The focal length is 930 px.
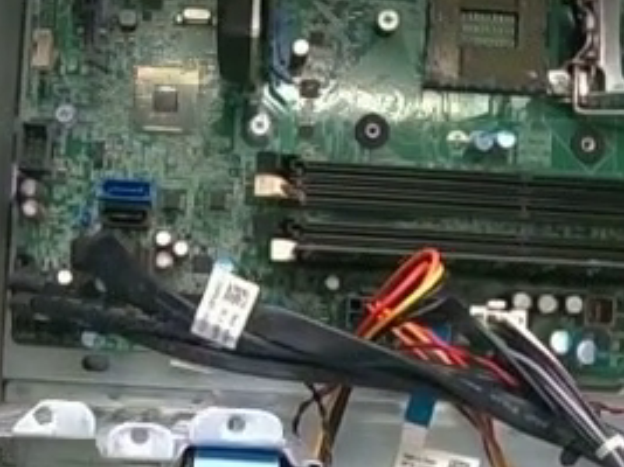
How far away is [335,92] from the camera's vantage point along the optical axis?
327mm

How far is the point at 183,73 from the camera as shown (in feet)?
1.058

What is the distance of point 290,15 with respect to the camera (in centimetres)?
32.9

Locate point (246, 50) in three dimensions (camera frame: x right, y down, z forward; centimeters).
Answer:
(-1.9, -5.1, 26.9)

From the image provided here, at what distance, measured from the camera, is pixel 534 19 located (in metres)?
0.335

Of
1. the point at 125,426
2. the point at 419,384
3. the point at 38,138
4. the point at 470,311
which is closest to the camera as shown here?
the point at 125,426

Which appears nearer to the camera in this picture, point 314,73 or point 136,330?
point 136,330

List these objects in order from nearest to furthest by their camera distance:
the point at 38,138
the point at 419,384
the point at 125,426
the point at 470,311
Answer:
1. the point at 125,426
2. the point at 419,384
3. the point at 470,311
4. the point at 38,138

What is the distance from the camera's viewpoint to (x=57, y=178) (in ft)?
1.022

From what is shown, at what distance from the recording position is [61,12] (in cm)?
32.2

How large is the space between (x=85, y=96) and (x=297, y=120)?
0.073 m

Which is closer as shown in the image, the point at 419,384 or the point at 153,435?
the point at 153,435

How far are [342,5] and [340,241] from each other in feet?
0.275

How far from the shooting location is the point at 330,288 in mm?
315

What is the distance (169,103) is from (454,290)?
4.54 inches

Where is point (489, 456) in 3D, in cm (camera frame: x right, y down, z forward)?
(5.7, 7.2, 29.8)

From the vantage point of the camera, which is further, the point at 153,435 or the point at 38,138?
the point at 38,138

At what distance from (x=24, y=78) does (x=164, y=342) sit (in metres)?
0.120

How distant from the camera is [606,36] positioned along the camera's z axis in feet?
1.084

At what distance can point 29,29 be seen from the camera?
32.2 cm

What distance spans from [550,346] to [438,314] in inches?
2.30

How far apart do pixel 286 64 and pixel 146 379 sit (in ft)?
0.390

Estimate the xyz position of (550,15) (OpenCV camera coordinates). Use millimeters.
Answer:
(82, -75, 337)
